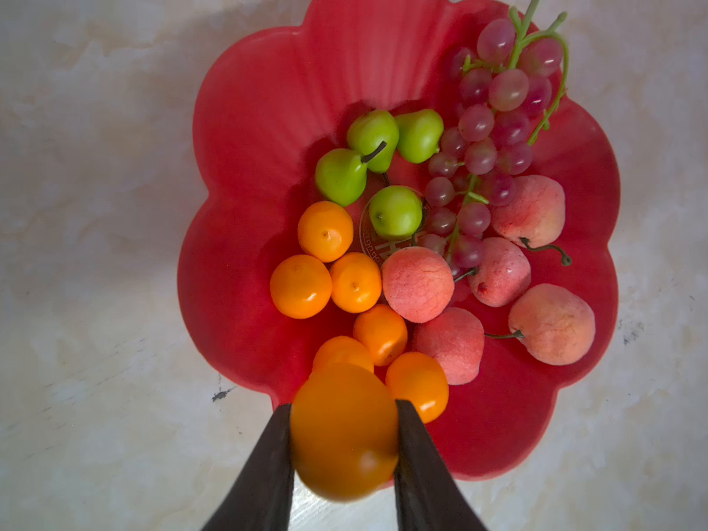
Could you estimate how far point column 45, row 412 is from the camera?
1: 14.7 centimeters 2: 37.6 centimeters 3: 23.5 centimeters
1
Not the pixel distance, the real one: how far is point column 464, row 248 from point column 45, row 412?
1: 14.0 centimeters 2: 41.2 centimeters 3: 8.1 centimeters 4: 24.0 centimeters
4
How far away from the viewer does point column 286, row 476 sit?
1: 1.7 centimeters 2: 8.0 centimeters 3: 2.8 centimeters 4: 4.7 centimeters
2
